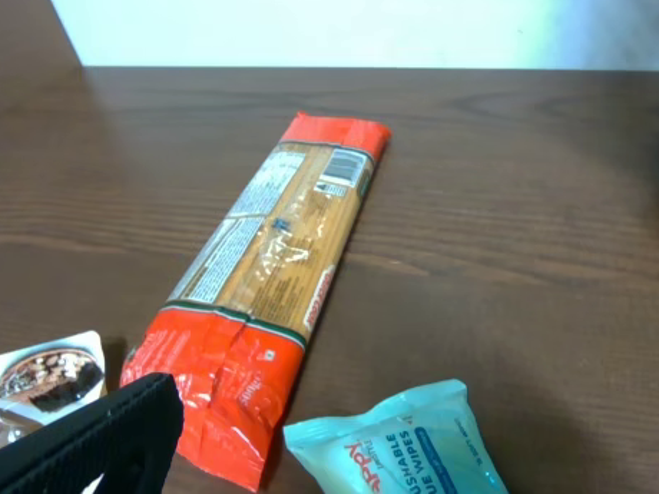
**How much should the hand move in the plane at right angles to the fingers to point right at the teal packet? No need to be exact.**
Slide 0 inches to the right and 3 inches down.

**What is the forward (approach-axis) distance from the jaw tips to the teal packet? No need to be exact.**
The teal packet: 2 inches.

